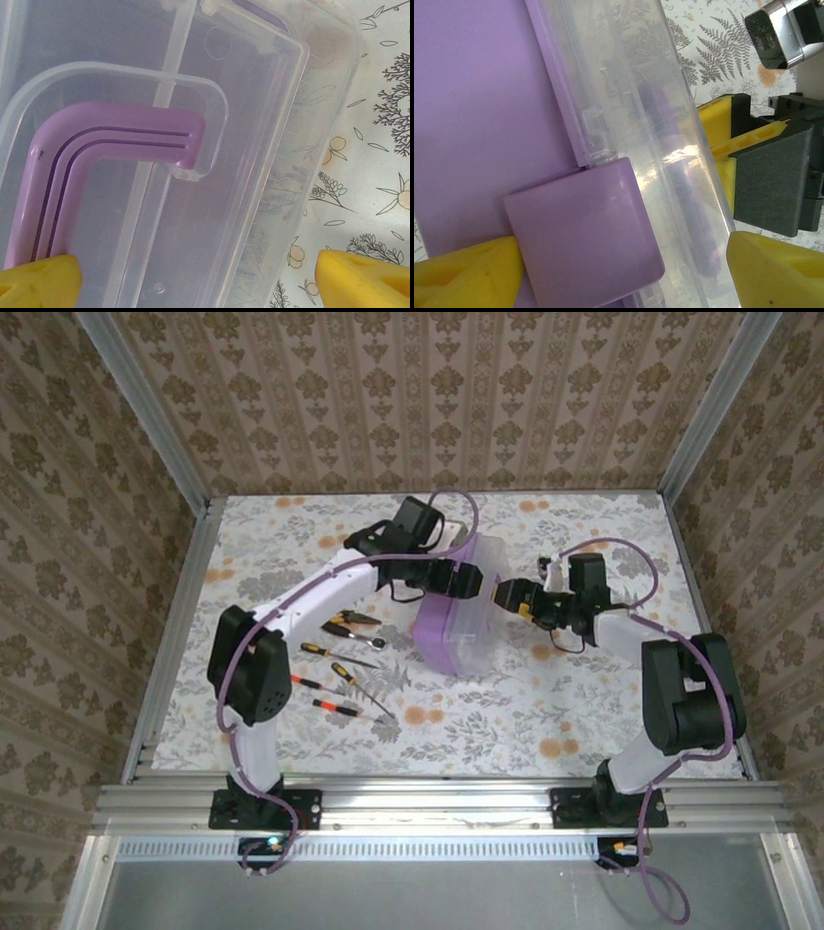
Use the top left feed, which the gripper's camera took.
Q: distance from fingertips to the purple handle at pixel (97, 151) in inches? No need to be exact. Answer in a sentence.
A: From the fingertips, the distance to the purple handle at pixel (97, 151) comes to 2 inches.
